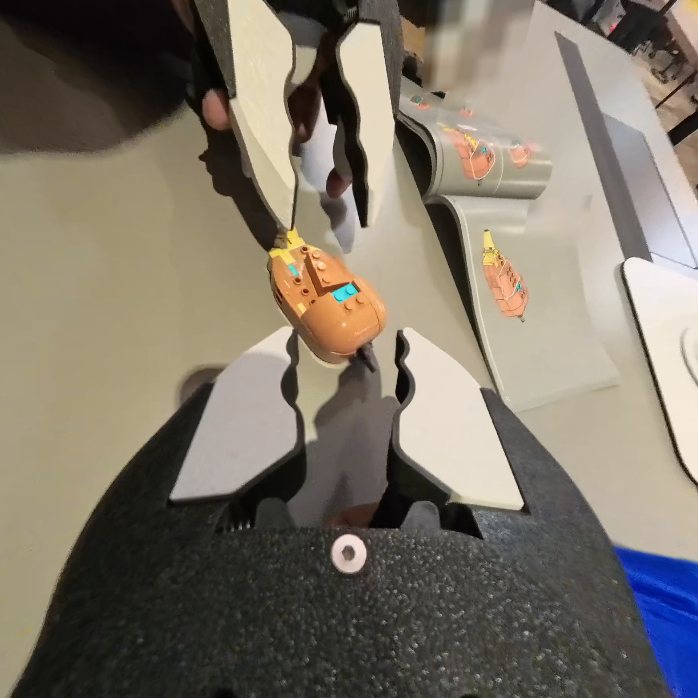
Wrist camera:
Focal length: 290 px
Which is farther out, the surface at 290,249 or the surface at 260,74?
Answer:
the surface at 290,249
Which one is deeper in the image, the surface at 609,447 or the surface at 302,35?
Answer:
the surface at 609,447
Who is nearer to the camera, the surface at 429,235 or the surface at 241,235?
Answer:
the surface at 241,235
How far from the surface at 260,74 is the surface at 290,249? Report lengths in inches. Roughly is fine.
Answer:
3 inches
